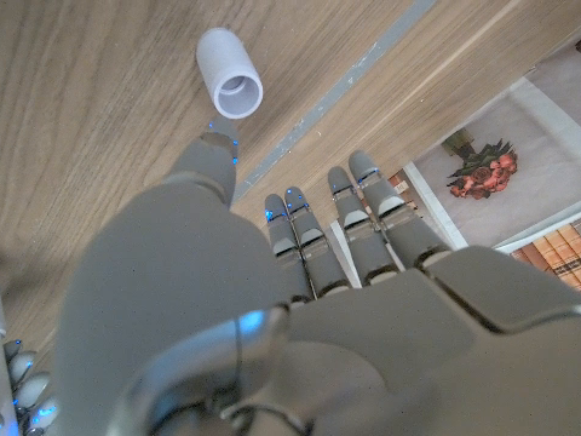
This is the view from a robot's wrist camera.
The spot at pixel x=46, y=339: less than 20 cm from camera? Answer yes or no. No
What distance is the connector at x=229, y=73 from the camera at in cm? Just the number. 16.2
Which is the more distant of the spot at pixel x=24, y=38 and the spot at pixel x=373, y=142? spot at pixel x=373, y=142
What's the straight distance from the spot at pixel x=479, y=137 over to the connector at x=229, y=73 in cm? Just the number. 41.9
